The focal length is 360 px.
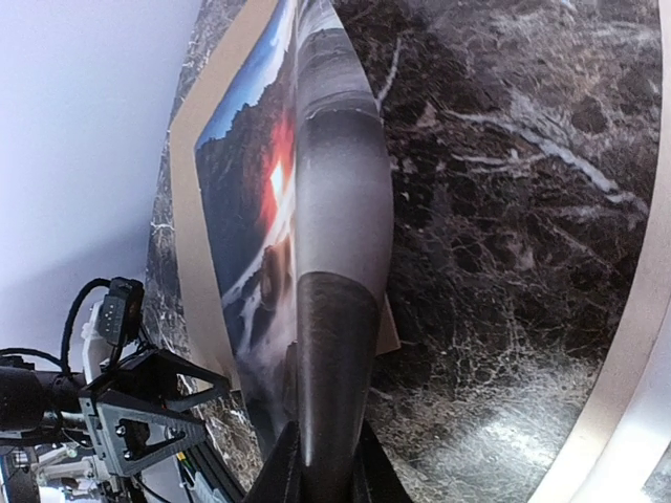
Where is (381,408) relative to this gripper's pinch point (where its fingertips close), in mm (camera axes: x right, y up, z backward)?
(31, -38, -98)

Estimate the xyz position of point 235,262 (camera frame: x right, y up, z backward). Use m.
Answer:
(-0.082, -0.009, -0.319)

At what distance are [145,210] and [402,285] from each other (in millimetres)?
570

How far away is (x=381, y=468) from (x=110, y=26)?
2.335ft

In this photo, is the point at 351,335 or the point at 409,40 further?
the point at 409,40

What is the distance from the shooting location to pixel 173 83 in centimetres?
57.4

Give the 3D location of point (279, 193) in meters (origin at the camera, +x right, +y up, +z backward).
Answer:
(-0.035, 0.044, -0.265)

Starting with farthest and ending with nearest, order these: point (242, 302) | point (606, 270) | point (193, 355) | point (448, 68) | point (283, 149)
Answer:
1. point (193, 355)
2. point (242, 302)
3. point (283, 149)
4. point (448, 68)
5. point (606, 270)

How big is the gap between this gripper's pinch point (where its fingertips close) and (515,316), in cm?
9.6

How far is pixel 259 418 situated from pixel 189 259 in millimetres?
216

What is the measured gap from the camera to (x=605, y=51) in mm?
104

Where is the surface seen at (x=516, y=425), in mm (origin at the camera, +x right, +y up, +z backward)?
(85, -78, -132)

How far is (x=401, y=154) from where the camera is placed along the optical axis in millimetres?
189

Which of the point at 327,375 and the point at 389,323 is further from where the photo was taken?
the point at 389,323

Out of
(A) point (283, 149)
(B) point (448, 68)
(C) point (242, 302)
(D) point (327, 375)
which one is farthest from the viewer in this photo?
(C) point (242, 302)

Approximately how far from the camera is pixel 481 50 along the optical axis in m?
0.151

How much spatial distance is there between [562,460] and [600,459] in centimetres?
1.8

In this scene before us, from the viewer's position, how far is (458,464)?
0.494 ft

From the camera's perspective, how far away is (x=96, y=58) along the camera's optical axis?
47.1 centimetres

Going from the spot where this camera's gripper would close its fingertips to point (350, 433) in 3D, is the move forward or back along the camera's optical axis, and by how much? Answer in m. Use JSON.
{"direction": "back", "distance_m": 0.023}

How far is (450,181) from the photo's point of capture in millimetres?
167

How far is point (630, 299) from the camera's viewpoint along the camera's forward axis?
0.334ft

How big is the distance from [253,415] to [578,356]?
25.9 cm

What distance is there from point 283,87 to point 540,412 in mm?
280

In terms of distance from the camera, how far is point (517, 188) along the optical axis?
14.1cm

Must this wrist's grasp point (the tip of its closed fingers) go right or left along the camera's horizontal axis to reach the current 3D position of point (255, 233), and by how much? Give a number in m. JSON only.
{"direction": "left", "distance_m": 0.058}

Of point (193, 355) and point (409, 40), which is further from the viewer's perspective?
point (193, 355)
